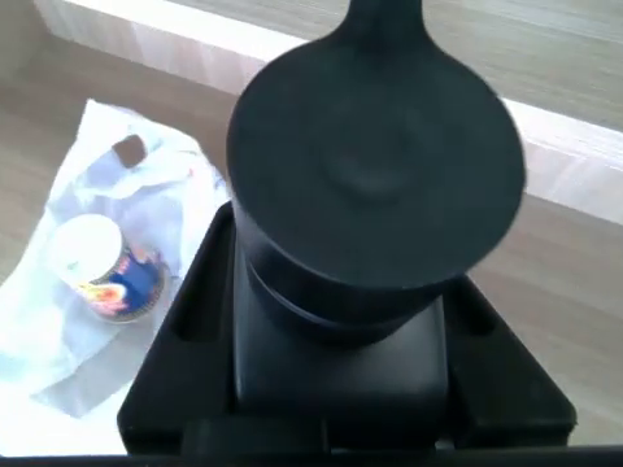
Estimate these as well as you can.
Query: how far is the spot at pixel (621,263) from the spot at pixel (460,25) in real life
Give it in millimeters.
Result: ~364 millimeters
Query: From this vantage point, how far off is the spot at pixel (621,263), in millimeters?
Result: 493 millimeters.
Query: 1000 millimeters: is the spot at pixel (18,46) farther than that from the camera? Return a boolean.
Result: false
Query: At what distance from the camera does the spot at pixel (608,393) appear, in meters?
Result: About 0.429 meters.
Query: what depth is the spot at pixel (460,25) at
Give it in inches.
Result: Somewhere near 11.0 inches.
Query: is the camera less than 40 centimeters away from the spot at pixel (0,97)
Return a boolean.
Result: false
